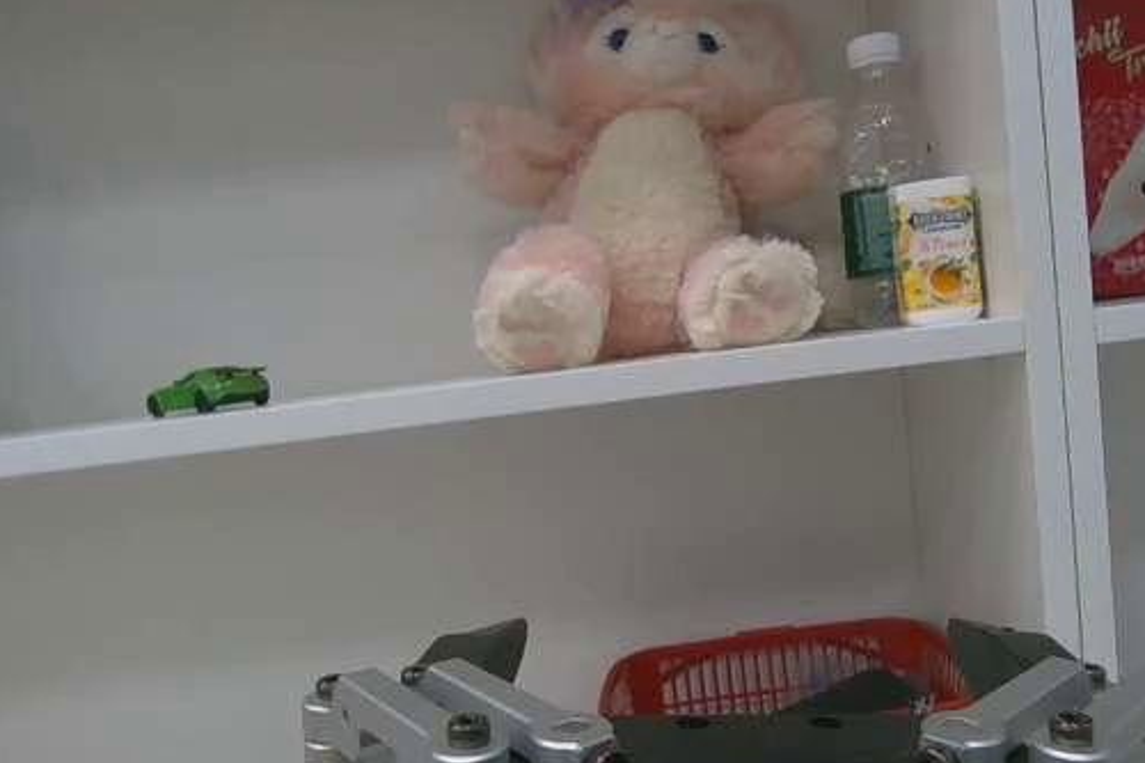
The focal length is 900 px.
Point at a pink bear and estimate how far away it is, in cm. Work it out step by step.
Pixel: (676, 129)
Opposite edges: (479, 181), (834, 142)
Apparent size = sqrt((834 - 479)^2 + (181 - 142)^2) = 357 px
True size ≈ 22.5 cm
Depth = focal length * true size / apparent size = 900 * 22.5 / 357 = 56.7 cm
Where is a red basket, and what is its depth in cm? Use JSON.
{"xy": [768, 670], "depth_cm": 71.0}
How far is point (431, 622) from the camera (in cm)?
70.6
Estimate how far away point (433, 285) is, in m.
0.679
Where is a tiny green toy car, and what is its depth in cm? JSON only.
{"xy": [209, 388], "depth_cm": 49.7}
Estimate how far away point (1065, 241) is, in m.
0.458
